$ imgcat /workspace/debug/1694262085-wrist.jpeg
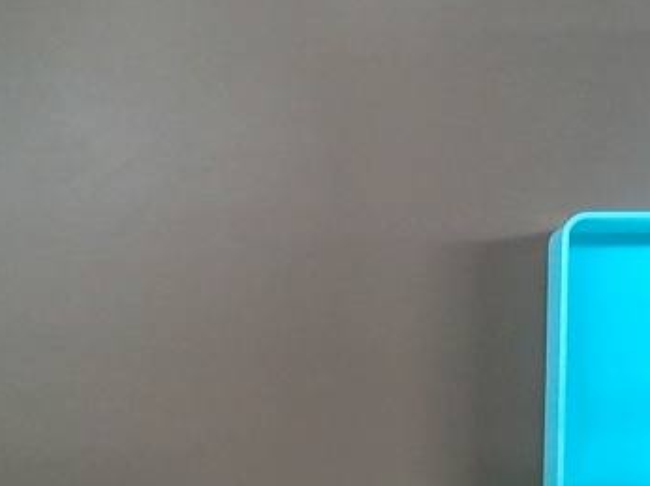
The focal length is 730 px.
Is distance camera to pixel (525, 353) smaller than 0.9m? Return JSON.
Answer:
{"estimate": true}
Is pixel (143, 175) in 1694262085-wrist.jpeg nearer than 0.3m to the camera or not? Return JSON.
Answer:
{"estimate": false}
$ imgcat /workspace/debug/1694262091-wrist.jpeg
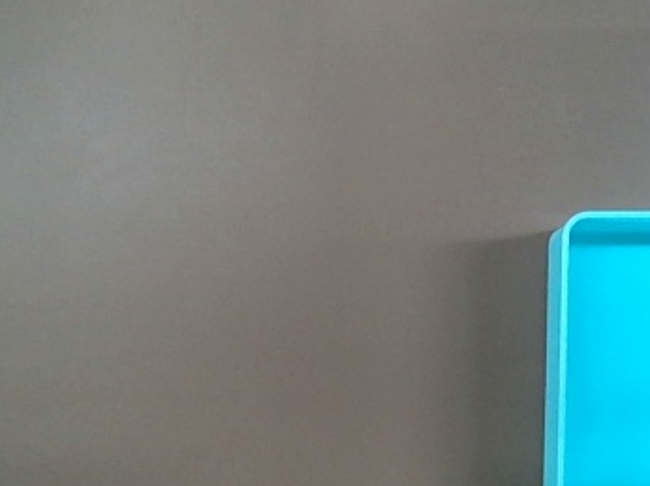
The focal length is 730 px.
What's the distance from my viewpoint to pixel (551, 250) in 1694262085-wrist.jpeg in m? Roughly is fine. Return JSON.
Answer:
{"estimate_m": 0.51}
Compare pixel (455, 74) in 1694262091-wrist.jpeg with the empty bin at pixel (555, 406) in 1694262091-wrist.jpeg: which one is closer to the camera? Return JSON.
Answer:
{"estimate": "empty bin at pixel (555, 406) in 1694262091-wrist.jpeg"}
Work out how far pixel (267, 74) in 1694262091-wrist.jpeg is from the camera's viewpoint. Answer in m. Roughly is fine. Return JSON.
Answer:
{"estimate_m": 0.55}
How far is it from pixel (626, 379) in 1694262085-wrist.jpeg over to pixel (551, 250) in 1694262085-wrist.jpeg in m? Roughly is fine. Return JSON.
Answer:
{"estimate_m": 0.12}
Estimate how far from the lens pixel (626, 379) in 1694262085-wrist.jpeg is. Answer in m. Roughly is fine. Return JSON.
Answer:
{"estimate_m": 0.52}
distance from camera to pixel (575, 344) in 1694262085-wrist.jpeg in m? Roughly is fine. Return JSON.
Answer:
{"estimate_m": 0.52}
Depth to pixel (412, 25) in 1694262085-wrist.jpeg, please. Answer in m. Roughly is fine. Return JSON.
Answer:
{"estimate_m": 0.53}
